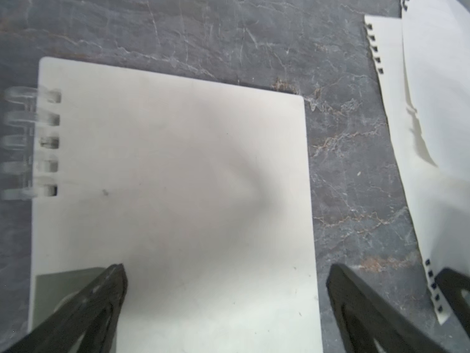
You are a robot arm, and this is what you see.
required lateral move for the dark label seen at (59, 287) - Left.
